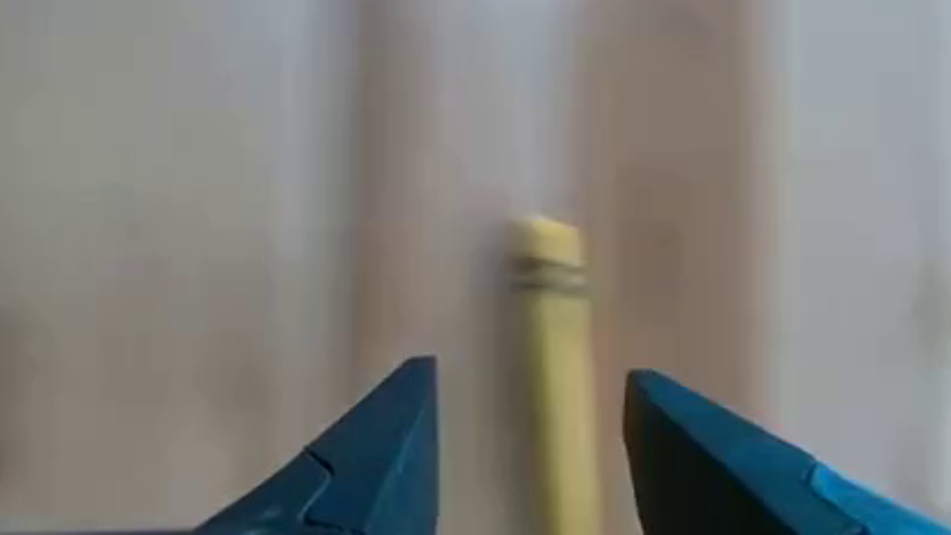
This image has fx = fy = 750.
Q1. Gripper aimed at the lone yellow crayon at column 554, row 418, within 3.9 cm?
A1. yes

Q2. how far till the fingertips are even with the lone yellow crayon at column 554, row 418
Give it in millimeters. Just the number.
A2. 32

